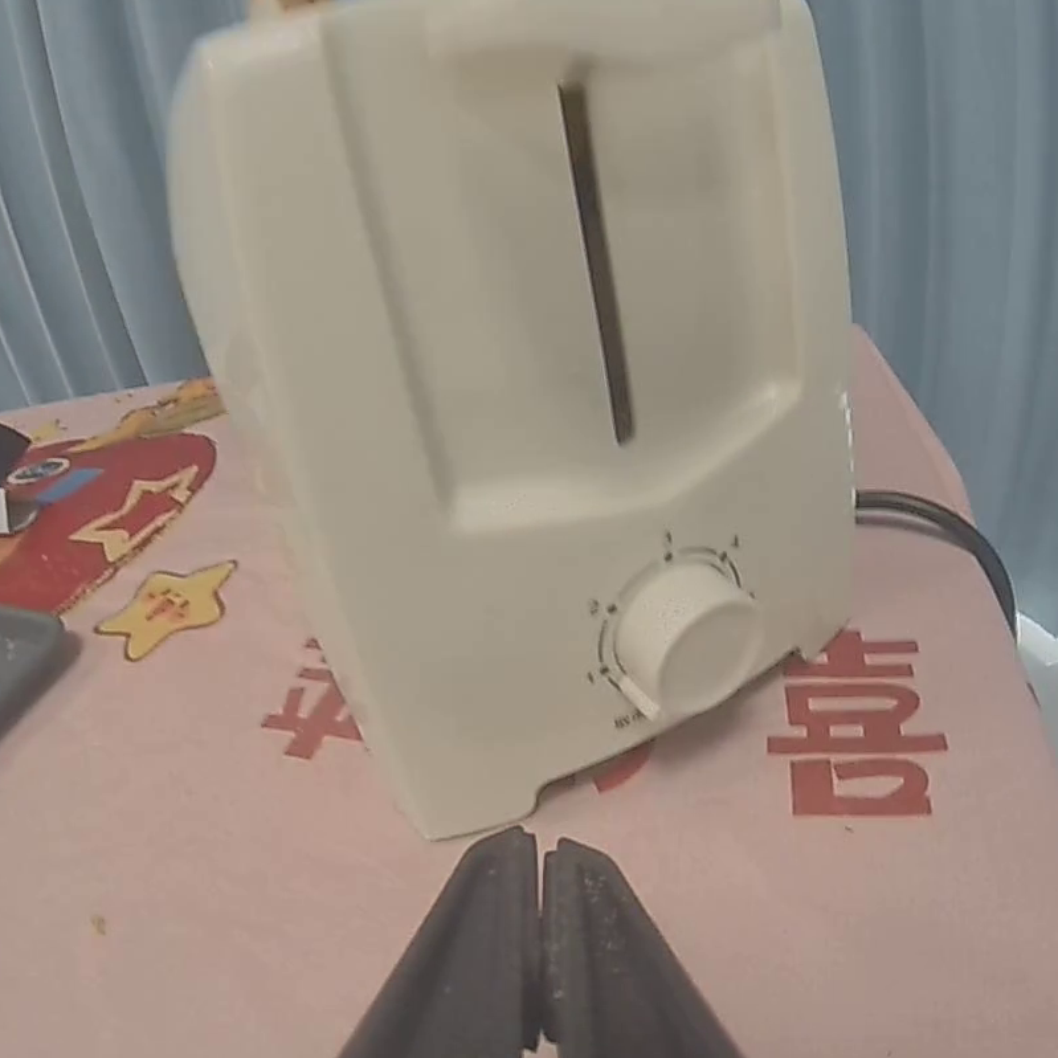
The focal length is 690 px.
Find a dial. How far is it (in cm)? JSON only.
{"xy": [679, 636], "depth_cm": 12.9}
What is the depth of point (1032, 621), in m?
1.055
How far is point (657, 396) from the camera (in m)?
0.120
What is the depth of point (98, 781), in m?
0.173
